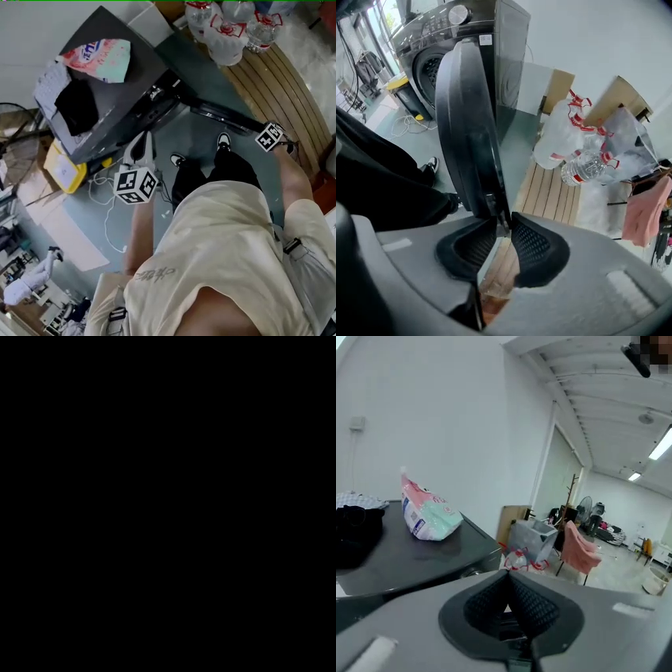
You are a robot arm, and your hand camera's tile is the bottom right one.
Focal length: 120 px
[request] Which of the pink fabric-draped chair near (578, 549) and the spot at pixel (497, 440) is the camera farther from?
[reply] the pink fabric-draped chair near (578, 549)
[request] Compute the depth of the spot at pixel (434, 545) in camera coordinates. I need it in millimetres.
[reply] 255 millimetres
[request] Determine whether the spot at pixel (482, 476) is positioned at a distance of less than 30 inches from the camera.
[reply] no
